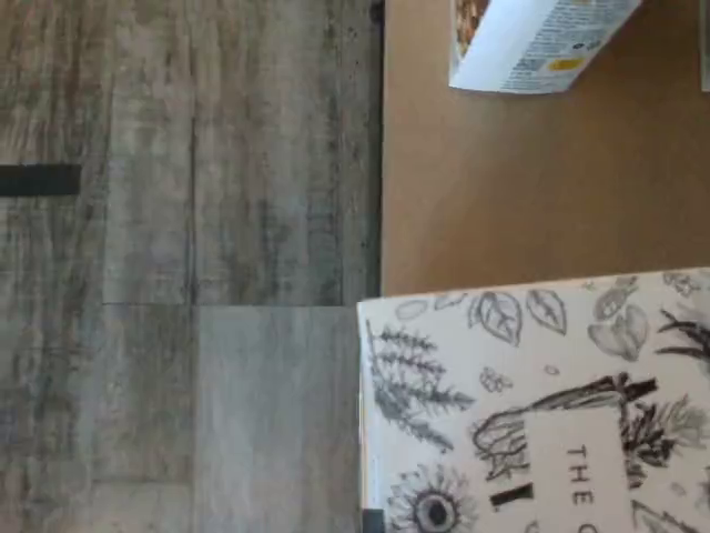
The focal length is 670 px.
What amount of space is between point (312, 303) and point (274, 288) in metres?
0.024

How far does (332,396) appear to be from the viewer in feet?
1.245

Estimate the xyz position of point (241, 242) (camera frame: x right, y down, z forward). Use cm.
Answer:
(-7.1, -2.1, 38.8)

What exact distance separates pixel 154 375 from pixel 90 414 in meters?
0.039

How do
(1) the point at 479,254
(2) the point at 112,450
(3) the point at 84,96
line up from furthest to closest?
(3) the point at 84,96 > (2) the point at 112,450 > (1) the point at 479,254

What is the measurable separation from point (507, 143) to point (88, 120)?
0.240 meters

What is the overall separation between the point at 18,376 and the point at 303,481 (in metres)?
0.167

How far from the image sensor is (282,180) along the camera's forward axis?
39.4 cm

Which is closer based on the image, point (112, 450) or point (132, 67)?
point (112, 450)

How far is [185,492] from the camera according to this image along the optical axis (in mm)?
367

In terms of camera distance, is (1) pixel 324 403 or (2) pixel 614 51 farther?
(1) pixel 324 403

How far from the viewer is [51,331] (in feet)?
1.226

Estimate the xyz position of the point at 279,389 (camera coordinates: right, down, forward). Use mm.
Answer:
(-48, 62, 378)

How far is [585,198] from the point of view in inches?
12.86

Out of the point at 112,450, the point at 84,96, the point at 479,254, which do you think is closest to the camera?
the point at 479,254

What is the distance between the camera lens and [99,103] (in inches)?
15.47

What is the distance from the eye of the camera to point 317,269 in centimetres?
38.9

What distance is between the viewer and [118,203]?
0.386m

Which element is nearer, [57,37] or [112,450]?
[112,450]

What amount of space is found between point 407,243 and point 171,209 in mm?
150

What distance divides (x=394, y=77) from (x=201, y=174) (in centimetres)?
13.2

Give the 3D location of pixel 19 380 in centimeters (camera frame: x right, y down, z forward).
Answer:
(-18.9, 5.6, 36.9)

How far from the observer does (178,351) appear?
37.7 centimetres
